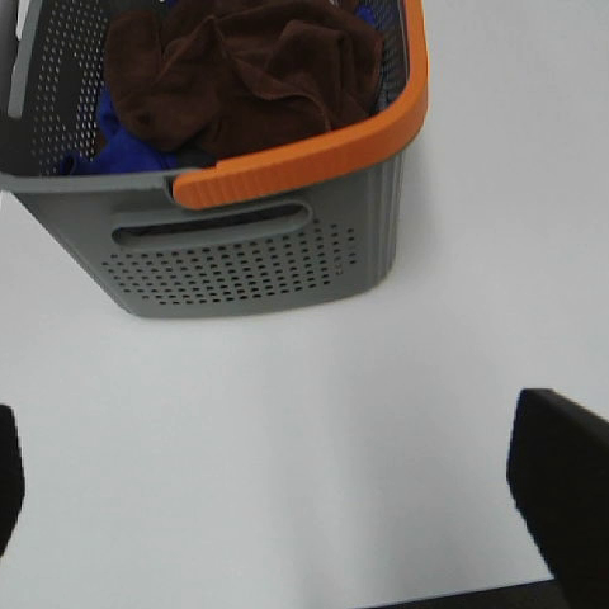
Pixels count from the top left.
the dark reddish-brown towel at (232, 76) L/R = left
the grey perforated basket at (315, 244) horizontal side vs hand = right
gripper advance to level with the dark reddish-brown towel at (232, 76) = 41.1cm
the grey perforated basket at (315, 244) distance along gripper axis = 28.1cm
